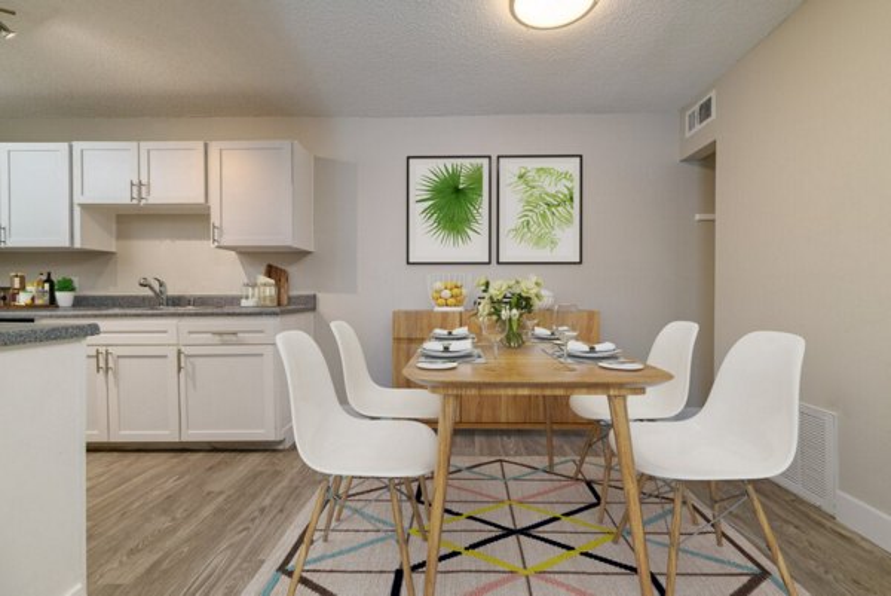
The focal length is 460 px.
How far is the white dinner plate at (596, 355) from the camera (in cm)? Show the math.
Opposite edges: (568, 356), (619, 354)
Physical size ≈ 20.1 cm
Apparent size = √((619 − 568)² + (356 − 354)²) = 51 px
Distance from the camera = focal length × physical size / apparent size = 460 × 20.1 / 51 = 181.3 cm
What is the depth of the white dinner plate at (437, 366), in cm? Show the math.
Opposite edges: (416, 365), (457, 365)
Physical size ≈ 14.7 cm
Apparent size = 457 − 416 = 41 px
Distance from the camera = focal length × physical size / apparent size = 460 × 14.7 / 41 = 164.9 cm
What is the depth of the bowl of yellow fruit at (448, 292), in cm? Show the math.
Opposite edges: (429, 292), (468, 292)
Physical size ≈ 30.5 cm
Apparent size = 468 − 429 = 39 px
Distance from the camera = focal length × physical size / apparent size = 460 × 30.5 / 39 = 359.7 cm
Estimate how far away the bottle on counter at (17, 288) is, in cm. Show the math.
Opposite edges: (17, 272), (17, 304)
Physical size ≈ 25.4 cm
Apparent size = 304 − 272 = 32 px
Distance from the camera = focal length × physical size / apparent size = 460 × 25.4 / 32 = 365.1 cm
